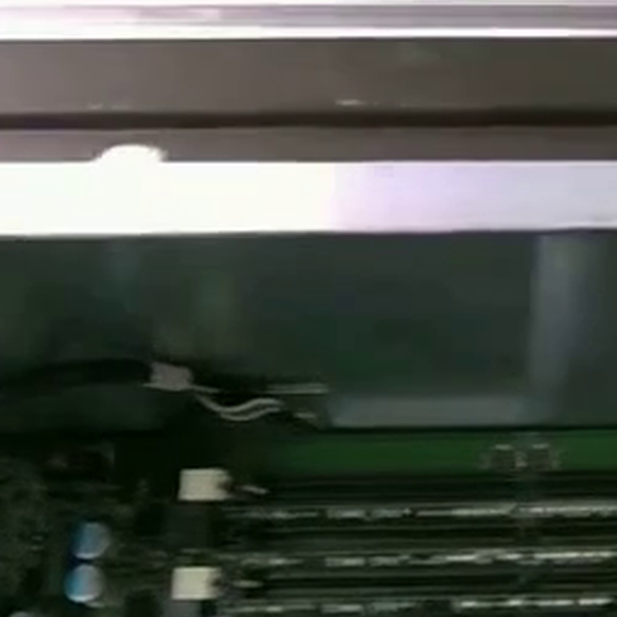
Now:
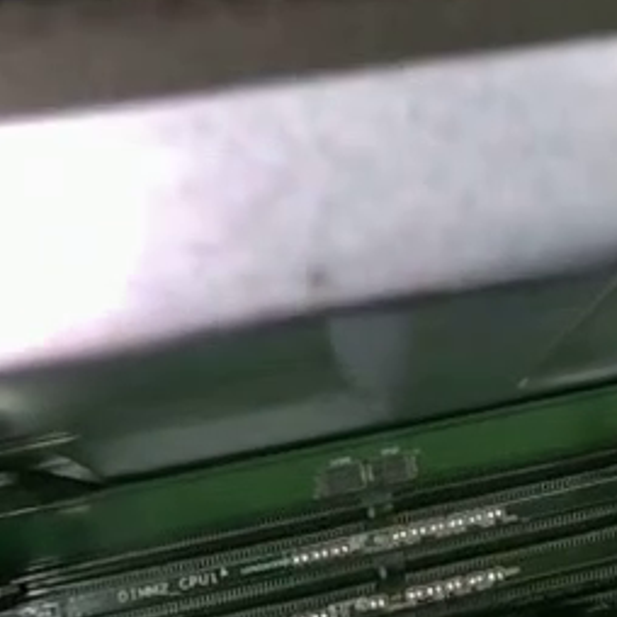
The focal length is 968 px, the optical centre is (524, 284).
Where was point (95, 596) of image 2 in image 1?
[317, 508]
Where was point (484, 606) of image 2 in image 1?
[594, 573]
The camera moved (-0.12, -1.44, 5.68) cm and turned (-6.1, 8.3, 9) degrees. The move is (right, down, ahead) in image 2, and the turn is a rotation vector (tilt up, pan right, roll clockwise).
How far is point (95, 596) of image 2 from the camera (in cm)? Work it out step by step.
In image 1: (317, 508)
Lens distortion: small
With the camera's turn undone = (317, 508) rotated by (6.1, -8.3, -9) degrees = (202, 450)
Shift in y = 450 − 596 = -146 px
Pixels from centre = 450 − 284 = 166 px
Depth = (focal length × move down − pixels from centre × move ahead) / shift = (968 × (-1.44) − 166 × 5.68) / (-146) = (-1393.92 − 942.88) / (-146) = -2336.8 / (-146) = 16.0 cm
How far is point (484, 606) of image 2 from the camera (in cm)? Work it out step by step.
In image 1: (594, 573)
Lens distortion: small
With the camera's turn undone = (594, 573) rotated by (6.1, -8.3, -9) degrees = (489, 460)
Shift in y = 460 − 606 = -146 px
Pixels from centre = 460 − 284 = 176 px
Depth = (focal length × move down − pixels from centre × move ahead) / shift = (968 × (-1.44) − 176 × 5.68) / (-146) = (-1393.92 − 999.68) / (-146) = -2393.6 / (-146) = 16.4 cm
